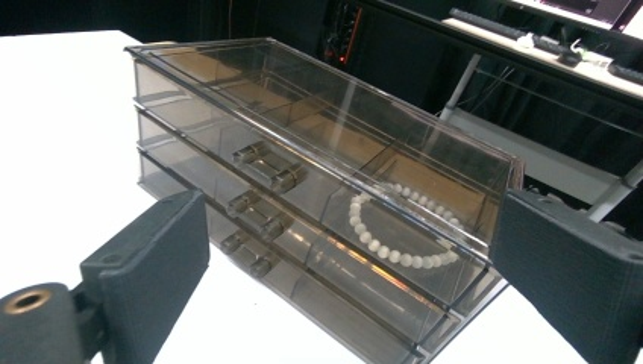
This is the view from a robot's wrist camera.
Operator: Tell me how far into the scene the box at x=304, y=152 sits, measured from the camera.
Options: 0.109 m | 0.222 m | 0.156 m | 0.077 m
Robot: 0.156 m
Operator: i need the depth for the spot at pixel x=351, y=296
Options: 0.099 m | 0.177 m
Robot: 0.177 m
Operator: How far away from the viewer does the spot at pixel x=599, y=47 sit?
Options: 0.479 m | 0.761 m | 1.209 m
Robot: 1.209 m
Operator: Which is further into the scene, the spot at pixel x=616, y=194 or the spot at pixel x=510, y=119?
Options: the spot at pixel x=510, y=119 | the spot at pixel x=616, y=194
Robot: the spot at pixel x=510, y=119
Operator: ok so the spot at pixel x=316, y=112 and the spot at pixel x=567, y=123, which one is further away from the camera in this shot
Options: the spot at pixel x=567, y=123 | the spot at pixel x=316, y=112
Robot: the spot at pixel x=567, y=123
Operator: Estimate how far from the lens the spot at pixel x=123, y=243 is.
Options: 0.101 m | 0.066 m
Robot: 0.066 m
